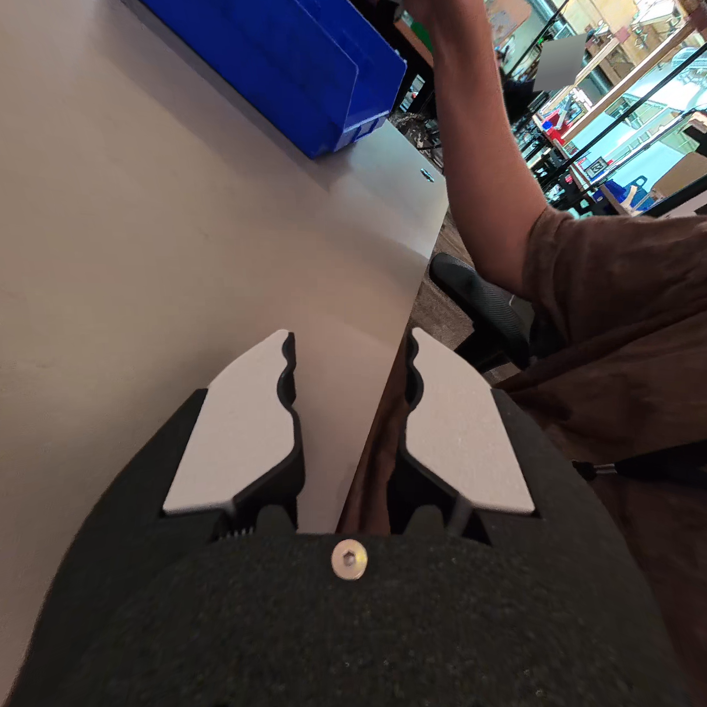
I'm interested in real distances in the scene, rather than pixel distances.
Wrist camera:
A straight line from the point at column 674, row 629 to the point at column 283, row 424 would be 0.264 m long.
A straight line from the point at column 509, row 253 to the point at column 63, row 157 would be 0.422 m long.
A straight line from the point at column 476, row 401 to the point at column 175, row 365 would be 0.159 m long.
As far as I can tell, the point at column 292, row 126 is 0.337 m from the camera.
